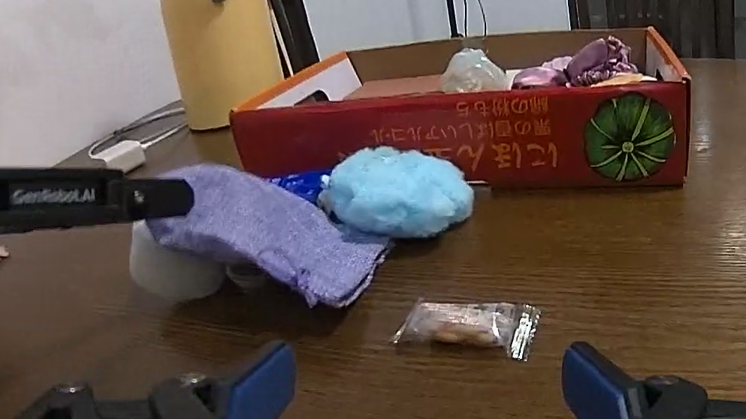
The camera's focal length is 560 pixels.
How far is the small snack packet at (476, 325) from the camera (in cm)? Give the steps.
Physical span ~ 5.8 cm
Opposite edges: (406, 316), (534, 333)
Apparent span = sqrt((534 - 406)**2 + (333 - 316)**2) = 129 px
Distance from the camera = focal length * physical span / apparent span = 560 * 5.8 / 129 = 25.2 cm
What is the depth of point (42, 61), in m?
0.666
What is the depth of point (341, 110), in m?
0.368
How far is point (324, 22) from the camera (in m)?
1.474
